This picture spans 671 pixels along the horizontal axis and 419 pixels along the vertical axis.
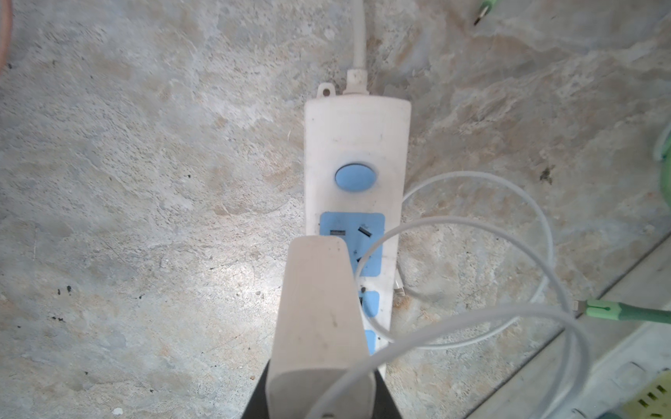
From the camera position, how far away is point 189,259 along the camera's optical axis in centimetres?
17.0

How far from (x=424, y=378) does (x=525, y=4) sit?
22.7 cm

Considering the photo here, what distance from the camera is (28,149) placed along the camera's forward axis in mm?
153

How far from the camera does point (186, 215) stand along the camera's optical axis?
164mm

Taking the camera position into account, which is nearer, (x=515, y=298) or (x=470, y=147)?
(x=470, y=147)

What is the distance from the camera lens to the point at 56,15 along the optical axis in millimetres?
140

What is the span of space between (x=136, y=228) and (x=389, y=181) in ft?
0.535

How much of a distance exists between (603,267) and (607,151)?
7.1cm

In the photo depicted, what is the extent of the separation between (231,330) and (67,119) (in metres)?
0.160

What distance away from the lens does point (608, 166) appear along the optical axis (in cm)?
16.5

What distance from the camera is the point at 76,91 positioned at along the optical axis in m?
0.147

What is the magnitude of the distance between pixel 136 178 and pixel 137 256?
0.049 metres

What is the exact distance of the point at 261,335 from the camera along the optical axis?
183 mm

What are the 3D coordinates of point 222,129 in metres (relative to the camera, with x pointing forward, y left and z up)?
(0.154, 0.067, 0.044)

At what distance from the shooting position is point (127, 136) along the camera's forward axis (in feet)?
0.503

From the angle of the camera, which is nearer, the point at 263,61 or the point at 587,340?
the point at 263,61

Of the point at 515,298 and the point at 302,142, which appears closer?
the point at 302,142

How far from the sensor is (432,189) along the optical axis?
165 mm

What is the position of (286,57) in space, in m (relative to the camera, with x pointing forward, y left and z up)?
(0.148, 0.028, 0.078)

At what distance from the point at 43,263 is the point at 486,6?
0.304 metres

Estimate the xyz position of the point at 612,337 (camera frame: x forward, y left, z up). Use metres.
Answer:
(0.164, -0.169, -0.073)
